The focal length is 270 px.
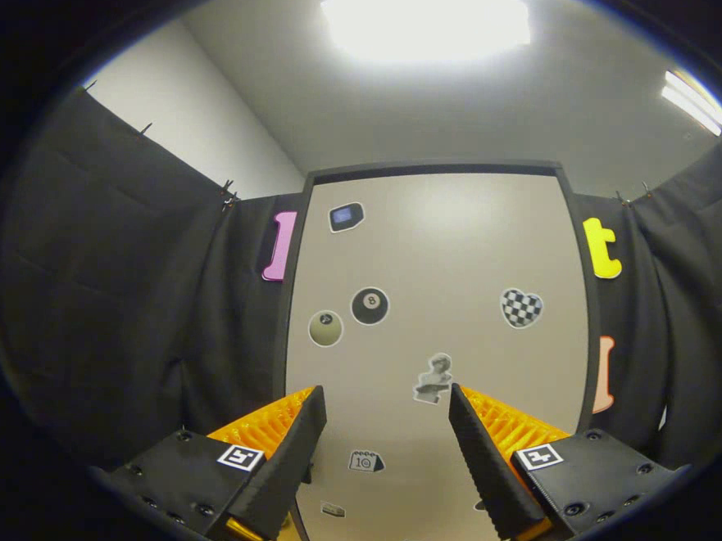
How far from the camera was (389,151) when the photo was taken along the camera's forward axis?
2.320m

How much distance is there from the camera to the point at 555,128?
4.341ft

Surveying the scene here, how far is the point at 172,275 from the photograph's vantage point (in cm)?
98.3

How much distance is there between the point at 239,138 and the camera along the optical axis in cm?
196.1

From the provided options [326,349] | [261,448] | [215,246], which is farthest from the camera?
[215,246]

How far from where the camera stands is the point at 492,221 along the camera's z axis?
270mm

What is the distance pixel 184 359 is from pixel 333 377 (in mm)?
912

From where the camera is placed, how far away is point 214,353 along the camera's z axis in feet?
2.776

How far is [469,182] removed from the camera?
29.7cm

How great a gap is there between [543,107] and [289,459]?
227.3 centimetres

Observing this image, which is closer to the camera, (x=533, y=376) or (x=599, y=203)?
(x=533, y=376)

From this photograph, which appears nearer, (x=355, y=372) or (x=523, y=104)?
(x=355, y=372)

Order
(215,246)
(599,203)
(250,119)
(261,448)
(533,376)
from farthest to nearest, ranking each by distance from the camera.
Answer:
(250,119) → (215,246) → (599,203) → (533,376) → (261,448)

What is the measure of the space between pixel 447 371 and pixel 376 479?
0.580 feet

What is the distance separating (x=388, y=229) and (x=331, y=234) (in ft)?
0.242

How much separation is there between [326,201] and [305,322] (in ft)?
0.610

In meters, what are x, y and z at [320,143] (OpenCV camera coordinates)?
(-0.455, -1.493, 2.414)

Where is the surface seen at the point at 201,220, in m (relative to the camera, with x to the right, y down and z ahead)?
(-0.834, -0.299, 1.159)

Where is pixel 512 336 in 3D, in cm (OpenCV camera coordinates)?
(15.1, 7.5, 22.4)

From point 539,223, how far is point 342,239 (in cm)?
24.0

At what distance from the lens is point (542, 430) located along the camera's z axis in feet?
0.230

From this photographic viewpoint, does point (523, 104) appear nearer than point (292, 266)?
No

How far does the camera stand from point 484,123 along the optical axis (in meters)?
1.616
